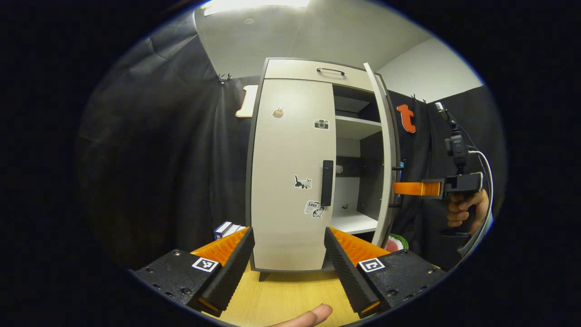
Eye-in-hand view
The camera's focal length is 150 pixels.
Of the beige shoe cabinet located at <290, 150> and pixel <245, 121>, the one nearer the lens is the beige shoe cabinet located at <290, 150>.
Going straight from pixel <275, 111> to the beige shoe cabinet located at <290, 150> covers 6.0 inches.
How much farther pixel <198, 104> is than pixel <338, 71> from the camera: 7.9 inches.
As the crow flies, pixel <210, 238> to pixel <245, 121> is 38.0 inches.
